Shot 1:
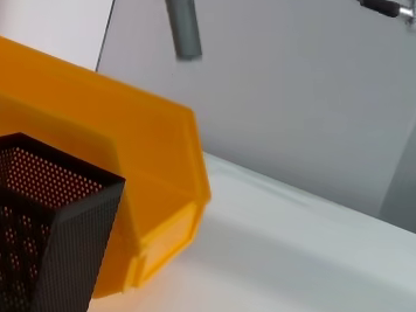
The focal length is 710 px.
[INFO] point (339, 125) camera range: 862 mm.
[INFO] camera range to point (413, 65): 827 mm.
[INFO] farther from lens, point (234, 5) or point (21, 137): Point (234, 5).
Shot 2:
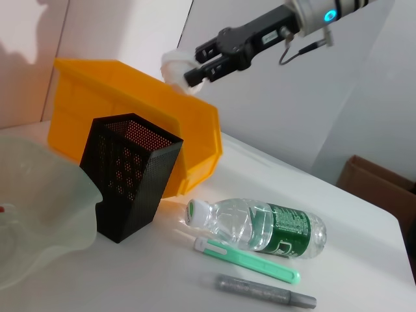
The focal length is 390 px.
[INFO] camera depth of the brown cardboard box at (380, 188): 2502 mm.
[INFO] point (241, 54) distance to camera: 502 mm.
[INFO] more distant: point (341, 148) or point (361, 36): Point (341, 148).
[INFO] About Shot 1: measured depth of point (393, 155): 855 mm.
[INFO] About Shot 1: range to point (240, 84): 883 mm.
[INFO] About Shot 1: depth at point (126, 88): 537 mm.
